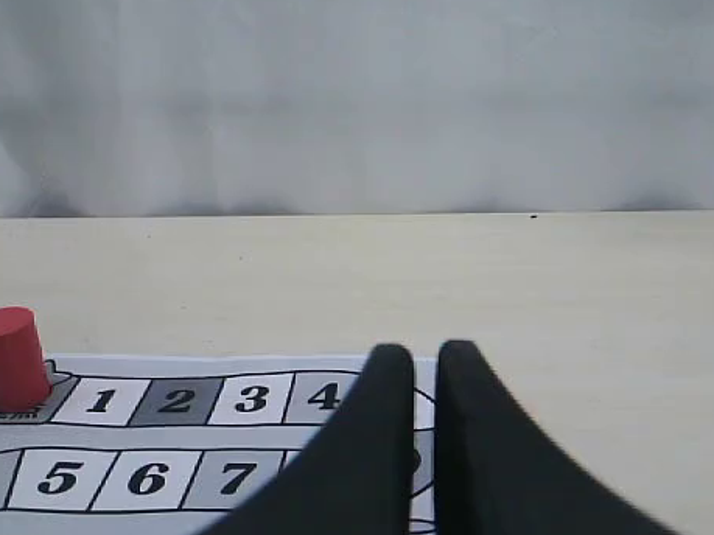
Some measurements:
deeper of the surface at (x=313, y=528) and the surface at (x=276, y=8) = the surface at (x=276, y=8)
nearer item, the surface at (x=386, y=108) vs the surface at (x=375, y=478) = the surface at (x=375, y=478)
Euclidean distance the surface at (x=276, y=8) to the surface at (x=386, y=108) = 13.1 cm
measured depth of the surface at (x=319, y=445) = 8.6 cm
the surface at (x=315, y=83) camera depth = 68.8 cm
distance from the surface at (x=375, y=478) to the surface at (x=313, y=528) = 1.2 cm
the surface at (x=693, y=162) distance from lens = 71.6 cm
